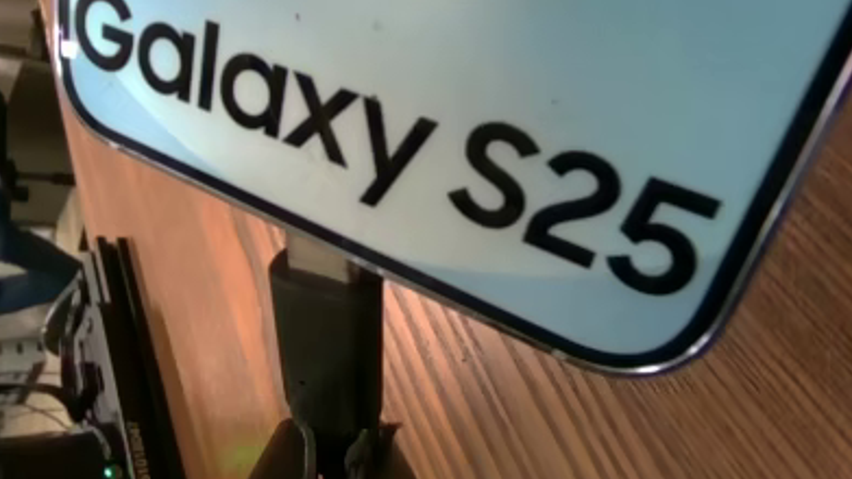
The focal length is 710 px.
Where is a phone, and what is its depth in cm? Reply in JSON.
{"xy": [476, 27], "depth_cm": 5.3}
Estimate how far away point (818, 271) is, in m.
0.142
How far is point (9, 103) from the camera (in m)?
2.123
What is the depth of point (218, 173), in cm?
7.0
